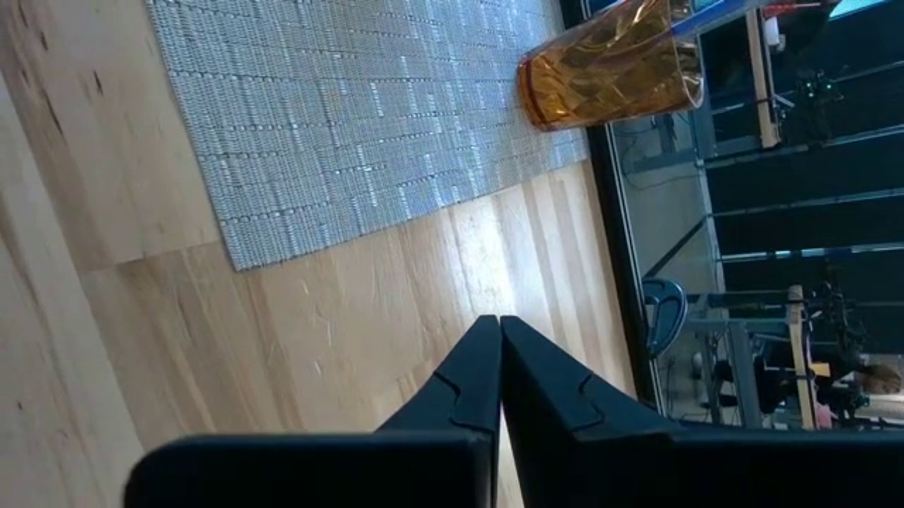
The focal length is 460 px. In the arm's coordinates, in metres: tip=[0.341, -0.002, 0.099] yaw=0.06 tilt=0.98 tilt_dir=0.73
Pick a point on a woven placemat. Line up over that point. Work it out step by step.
Woven placemat: at (356, 120)
Where the gripper would land: (263, 336)
Offset right in the picture ≈ 0.038 m
Offset up in the picture ≈ 0.108 m
Picture right, in the arm's axes = (cos(yaw), sin(yaw)) = (cos(0.06), sin(0.06)) = (0.998, 0.060)
Picture up, in the arm's axes = (-sin(yaw), cos(yaw)) = (-0.060, 0.998)
Move = offset right × picture right + offset up × picture up = 0.038 × (0.998, 0.060) + 0.108 × (-0.060, 0.998) = (0.031, 0.110) m
Target = tip + move = (0.341, -0.002) + (0.031, 0.110) = (0.372, 0.108) m
Length of the move = √(0.031² + 0.110²) = 0.114 m
Lined up to begin with (within 0.02 m)? 0.114 ≥ 0.02, so no
